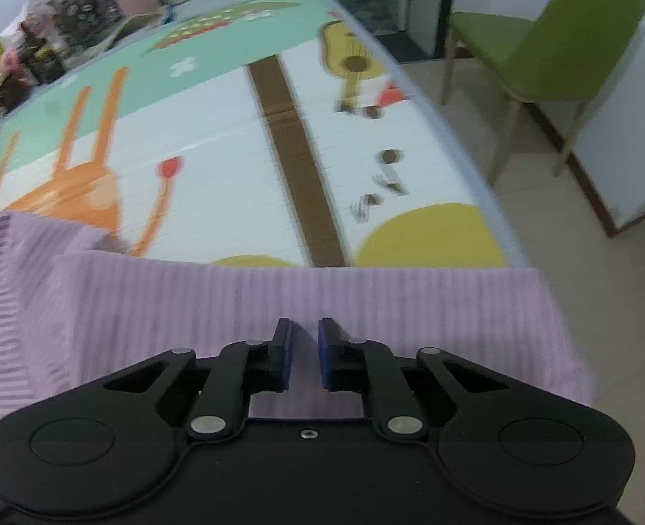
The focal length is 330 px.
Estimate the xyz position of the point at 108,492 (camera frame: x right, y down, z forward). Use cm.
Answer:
(-3.2, 3.6, 3.5)

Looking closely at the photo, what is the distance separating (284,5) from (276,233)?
346mm

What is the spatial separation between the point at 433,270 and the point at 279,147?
0.444 feet

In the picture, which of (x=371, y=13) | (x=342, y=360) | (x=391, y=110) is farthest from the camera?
(x=371, y=13)

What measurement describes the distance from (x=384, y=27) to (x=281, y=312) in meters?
1.831

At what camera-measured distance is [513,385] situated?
0.067 m

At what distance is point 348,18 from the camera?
1.028 feet

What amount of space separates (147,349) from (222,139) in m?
0.164

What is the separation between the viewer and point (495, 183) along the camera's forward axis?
1017 mm

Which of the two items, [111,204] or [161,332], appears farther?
[111,204]

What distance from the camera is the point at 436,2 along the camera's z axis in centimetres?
106.1

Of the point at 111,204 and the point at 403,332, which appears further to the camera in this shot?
the point at 111,204

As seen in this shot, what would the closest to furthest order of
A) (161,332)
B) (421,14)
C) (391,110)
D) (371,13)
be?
(161,332) < (391,110) < (421,14) < (371,13)

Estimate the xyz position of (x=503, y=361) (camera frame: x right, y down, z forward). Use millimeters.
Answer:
(97, 53, 156)

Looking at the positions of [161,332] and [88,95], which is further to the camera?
[88,95]

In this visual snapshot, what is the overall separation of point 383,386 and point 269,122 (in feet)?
0.742

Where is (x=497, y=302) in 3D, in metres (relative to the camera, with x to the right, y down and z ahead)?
(0.097, 0.023, 0.168)

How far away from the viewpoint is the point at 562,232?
93.3cm

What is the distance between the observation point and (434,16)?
1.125m

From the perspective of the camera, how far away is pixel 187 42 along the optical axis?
1.079 ft

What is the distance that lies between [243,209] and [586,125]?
4.118 feet

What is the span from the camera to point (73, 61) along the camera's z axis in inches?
15.05

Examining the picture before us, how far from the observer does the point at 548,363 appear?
153mm
